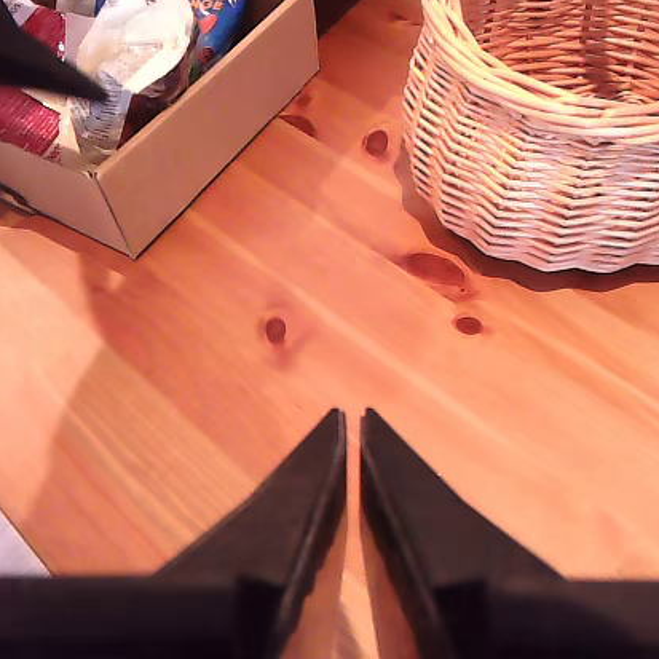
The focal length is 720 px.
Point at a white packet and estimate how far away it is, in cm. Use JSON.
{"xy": [136, 48], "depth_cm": 39.9}
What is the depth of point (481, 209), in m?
0.361
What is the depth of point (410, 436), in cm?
34.4
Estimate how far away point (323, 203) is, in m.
0.439
